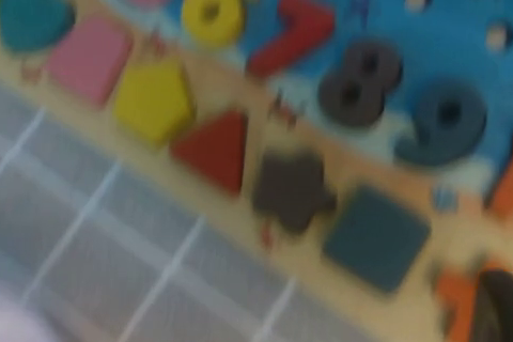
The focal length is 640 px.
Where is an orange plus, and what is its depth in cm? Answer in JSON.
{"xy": [453, 299], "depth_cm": 24.9}
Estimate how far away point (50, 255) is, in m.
0.287
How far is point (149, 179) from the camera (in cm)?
29.5
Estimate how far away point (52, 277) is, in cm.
28.6
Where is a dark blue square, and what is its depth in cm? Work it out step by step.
Location: (376, 234)
Edge pixels: (337, 216), (413, 260)
Apparent span = √((413 - 337)² + (260 - 216)²) = 88 px
True span ≈ 3.6 cm
Depth = focal length × true span / apparent span = 640 × 3.6 / 88 = 26.2 cm
